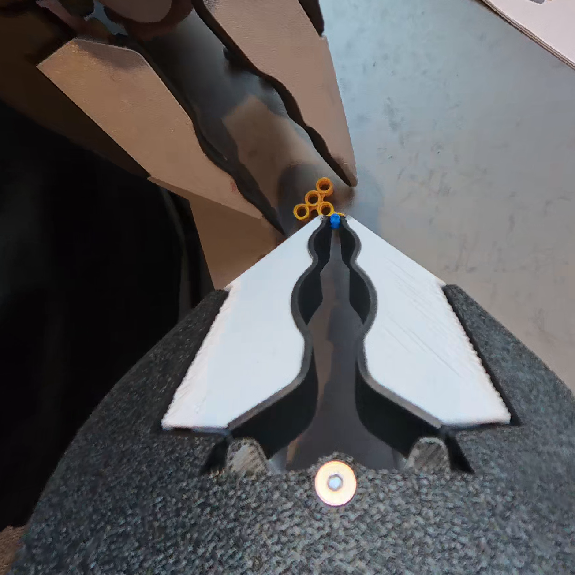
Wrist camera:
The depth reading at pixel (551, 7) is 141 millimetres.
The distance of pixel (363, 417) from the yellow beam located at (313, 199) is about 116 millimetres.
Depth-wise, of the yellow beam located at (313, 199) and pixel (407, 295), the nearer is pixel (407, 295).
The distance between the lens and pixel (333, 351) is 171 millimetres.
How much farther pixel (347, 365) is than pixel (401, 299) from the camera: 80 millimetres.
